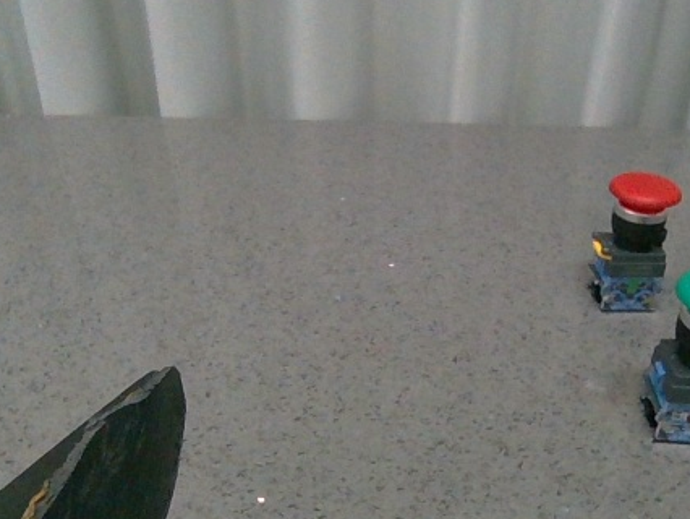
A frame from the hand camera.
Operator: How wide should I open the fingers to get around the red-capped button near <642, 192>?
Robot: 36 mm
Operator: What depth would a depth sensor at the camera report for the red-capped button near <642, 192>?
Robot: 349 mm
